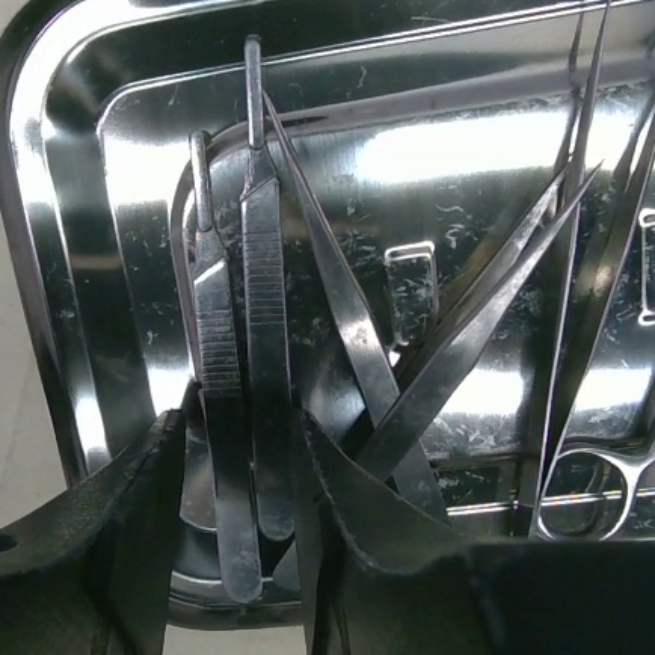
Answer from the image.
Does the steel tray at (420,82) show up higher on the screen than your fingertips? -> yes
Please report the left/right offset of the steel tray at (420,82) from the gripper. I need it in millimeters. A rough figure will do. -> right: 42 mm
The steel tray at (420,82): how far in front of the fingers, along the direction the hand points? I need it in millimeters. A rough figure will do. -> 47 mm
